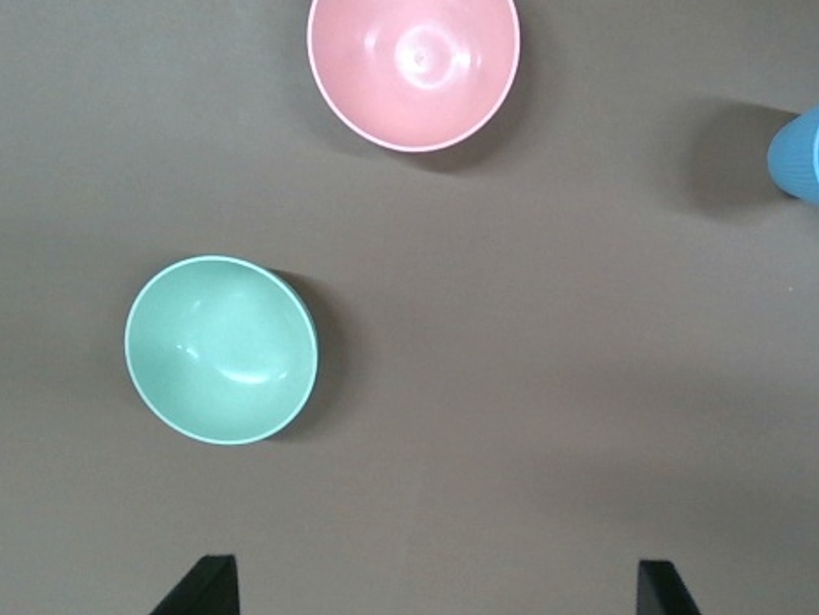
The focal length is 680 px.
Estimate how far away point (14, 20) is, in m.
0.49
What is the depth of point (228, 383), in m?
0.53
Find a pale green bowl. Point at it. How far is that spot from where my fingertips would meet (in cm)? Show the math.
Where the fingertips would meet: at (443, 575), depth: about 16.4 cm
Pale green bowl: at (221, 337), depth: about 52.3 cm
Ahead = object depth - fingertip depth = 52.3 - 16.4 = 35.9 cm
Right of the fingertips: about -19.5 cm
Down from the fingertips: about -5.2 cm
Total distance = sqrt(ahead^2 + right^2 + down^2) = sqrt(35.9^2 + (-19.5)^2 + (-5.2)^2) = 41.2 cm
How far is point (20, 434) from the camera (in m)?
0.55
